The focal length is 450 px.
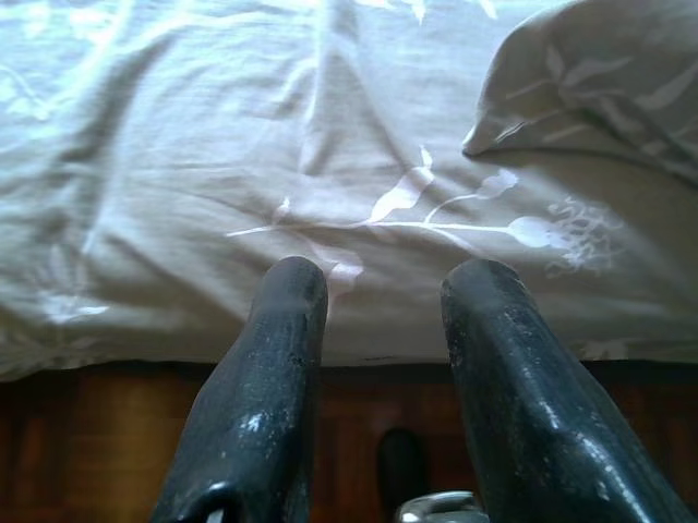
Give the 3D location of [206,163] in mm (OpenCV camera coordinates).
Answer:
(-90, -60, 269)

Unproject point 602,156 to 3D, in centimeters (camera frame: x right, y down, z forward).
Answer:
(15.3, -6.5, 26.7)

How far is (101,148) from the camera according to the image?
0.278m

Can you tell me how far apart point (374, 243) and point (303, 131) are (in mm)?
84

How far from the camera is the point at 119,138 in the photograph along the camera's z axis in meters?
0.280

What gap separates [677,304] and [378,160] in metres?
0.207

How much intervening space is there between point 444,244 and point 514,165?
0.217 ft

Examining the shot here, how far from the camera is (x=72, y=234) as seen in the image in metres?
0.267

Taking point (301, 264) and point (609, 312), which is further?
point (609, 312)

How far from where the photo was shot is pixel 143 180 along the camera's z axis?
0.882ft

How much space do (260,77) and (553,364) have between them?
27.7 cm

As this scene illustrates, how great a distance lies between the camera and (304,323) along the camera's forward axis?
7.2 cm

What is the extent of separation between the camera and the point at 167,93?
287 mm

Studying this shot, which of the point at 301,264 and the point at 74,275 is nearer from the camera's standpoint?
the point at 301,264

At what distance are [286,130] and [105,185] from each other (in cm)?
11.8

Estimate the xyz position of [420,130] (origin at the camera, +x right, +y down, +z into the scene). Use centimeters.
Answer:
(4.2, -8.2, 27.4)

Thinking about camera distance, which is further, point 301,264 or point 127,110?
point 127,110

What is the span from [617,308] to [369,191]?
0.573 feet

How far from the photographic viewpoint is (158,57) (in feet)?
0.958

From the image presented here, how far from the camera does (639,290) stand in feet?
0.883

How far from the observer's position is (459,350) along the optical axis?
8.9 centimetres
